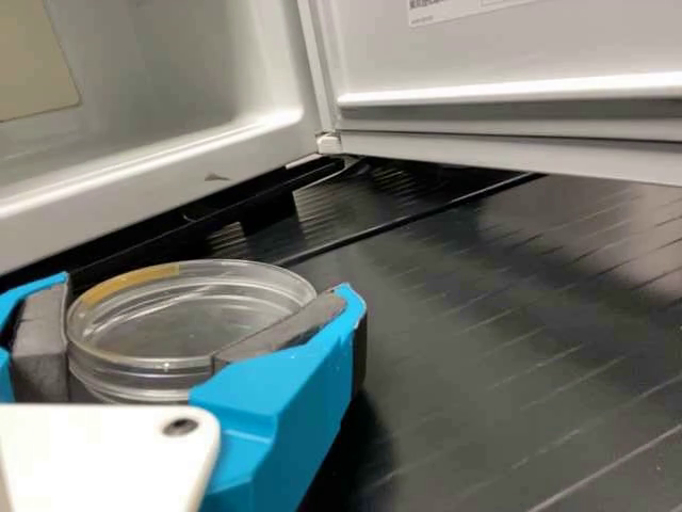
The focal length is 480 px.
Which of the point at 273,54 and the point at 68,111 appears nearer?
the point at 273,54

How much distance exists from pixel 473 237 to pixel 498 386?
130mm

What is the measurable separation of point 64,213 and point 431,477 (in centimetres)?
25.5

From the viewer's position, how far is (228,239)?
369mm

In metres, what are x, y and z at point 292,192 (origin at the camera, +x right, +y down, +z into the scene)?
(-0.042, -0.055, 0.442)

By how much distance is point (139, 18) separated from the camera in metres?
0.529

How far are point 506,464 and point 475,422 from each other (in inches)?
0.71

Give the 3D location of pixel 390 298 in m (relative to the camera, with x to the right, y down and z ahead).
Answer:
(0.027, 0.023, 0.240)

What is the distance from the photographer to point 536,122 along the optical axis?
23.9cm

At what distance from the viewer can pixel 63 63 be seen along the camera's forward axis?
0.502 m

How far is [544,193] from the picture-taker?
12.83 inches

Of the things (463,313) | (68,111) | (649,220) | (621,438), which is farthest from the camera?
(68,111)

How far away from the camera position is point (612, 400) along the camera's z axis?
0.154 metres

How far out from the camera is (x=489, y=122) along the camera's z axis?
0.266 metres

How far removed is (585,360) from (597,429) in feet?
0.109

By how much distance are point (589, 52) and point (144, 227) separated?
281 mm

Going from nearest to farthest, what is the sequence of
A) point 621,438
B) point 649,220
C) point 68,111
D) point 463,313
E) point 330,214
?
point 621,438 < point 463,313 < point 649,220 < point 330,214 < point 68,111

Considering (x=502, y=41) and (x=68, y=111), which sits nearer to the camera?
(x=502, y=41)

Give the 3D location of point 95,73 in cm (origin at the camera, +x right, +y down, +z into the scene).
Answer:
(-26.4, -19.5, 52.6)

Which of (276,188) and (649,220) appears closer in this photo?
(649,220)

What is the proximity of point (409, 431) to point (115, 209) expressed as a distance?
23.9 cm

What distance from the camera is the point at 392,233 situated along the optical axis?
31.6 centimetres

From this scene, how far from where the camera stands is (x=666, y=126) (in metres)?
0.188
